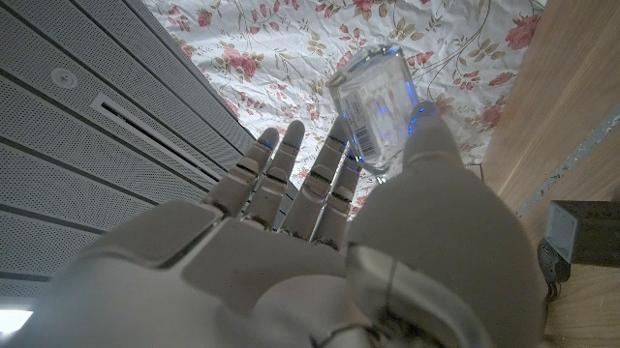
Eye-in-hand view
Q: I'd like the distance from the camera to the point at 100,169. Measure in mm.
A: 1041 millimetres
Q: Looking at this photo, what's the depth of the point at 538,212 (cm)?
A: 42.4 centimetres
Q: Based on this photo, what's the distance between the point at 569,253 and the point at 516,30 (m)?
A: 0.412 metres
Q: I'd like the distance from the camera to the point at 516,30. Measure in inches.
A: 17.0 inches
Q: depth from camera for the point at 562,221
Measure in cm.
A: 26.4 centimetres
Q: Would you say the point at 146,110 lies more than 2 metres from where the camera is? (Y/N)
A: N
